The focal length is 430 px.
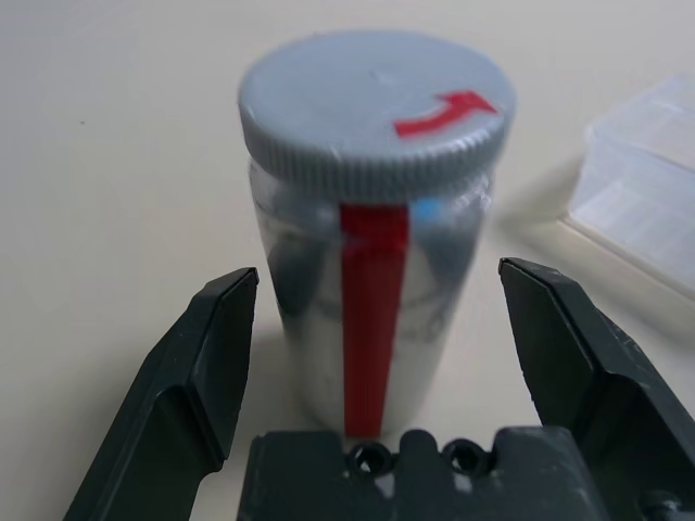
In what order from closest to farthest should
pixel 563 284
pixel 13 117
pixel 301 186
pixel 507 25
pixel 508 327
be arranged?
pixel 301 186 → pixel 563 284 → pixel 508 327 → pixel 13 117 → pixel 507 25

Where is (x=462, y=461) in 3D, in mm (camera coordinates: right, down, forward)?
(17, 29, 63)

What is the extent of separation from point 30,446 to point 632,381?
17.1 cm

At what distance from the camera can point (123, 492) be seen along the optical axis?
0.062 metres

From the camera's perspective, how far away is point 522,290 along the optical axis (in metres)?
0.108

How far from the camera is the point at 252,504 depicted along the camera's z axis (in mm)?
57

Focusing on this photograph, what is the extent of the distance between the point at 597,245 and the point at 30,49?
0.415 metres

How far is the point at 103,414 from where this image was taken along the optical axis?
0.484ft

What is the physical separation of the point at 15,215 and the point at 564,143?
1.028ft

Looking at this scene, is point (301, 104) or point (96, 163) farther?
point (96, 163)

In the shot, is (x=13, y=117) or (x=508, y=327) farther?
(x=13, y=117)

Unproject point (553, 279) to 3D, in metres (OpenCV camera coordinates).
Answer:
(0.048, 0.004, 0.100)

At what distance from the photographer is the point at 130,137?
25.7 cm

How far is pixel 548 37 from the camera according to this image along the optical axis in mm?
383

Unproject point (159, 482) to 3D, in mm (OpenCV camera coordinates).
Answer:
(-32, 37, 72)

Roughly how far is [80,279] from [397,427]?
0.147 meters

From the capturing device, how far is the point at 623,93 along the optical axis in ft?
1.059

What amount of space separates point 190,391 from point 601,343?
0.077m

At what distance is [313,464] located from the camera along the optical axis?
6.1 centimetres

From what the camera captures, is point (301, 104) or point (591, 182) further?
point (591, 182)

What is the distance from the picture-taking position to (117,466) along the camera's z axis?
63mm

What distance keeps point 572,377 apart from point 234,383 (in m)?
0.072

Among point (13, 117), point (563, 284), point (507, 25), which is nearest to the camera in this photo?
point (563, 284)
